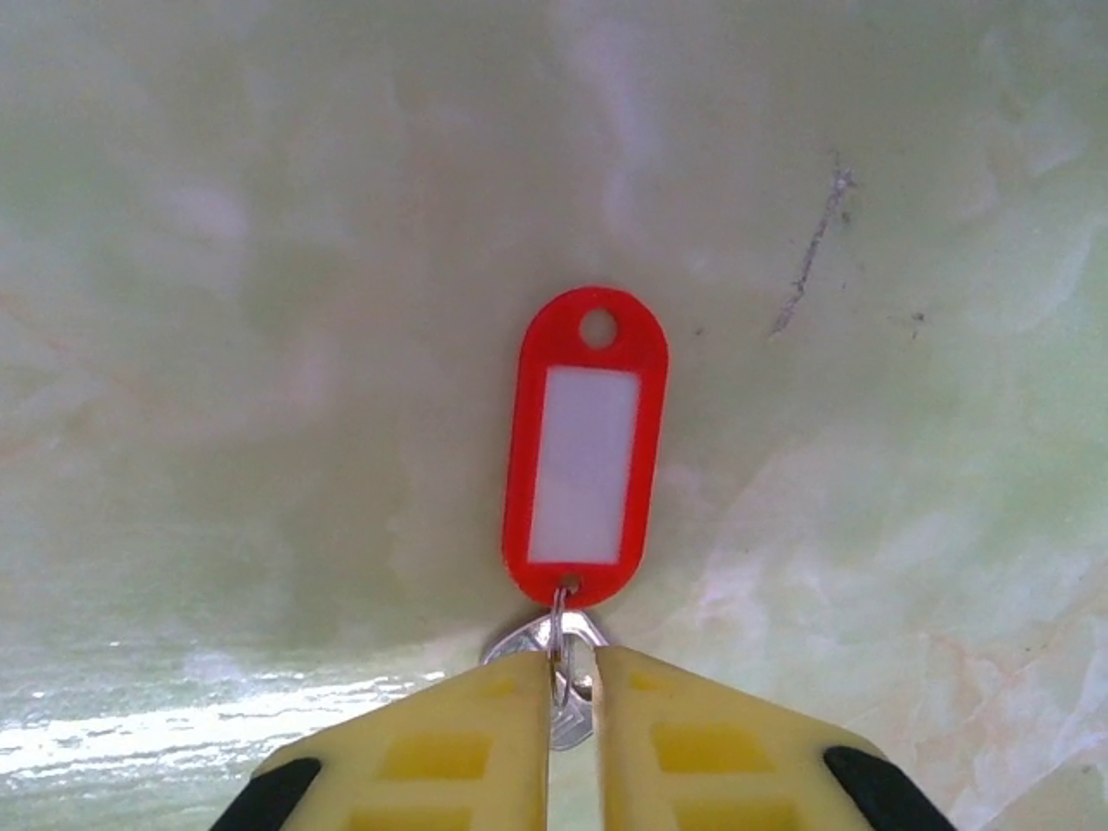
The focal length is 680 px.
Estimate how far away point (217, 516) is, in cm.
9.2
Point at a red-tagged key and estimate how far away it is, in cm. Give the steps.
Pixel: (591, 388)
Endpoints: (565, 586), (603, 287)
Size in pixels = √((603 - 565)² + (586 - 287)²) = 301 px
True size ≈ 4.6 cm
Distance = focal length · true size / size in pixels = 680 · 4.6 / 301 = 10.4 cm
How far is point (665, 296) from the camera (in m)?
0.101
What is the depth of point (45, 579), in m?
0.089
